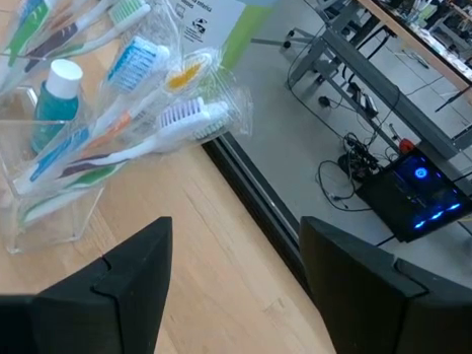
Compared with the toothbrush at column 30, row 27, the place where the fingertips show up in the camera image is lower.
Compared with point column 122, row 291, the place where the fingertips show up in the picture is higher.
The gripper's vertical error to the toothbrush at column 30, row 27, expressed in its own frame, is 7.2 cm up.
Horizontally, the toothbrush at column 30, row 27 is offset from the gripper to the left.
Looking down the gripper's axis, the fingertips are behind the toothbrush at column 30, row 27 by 15.8 cm.
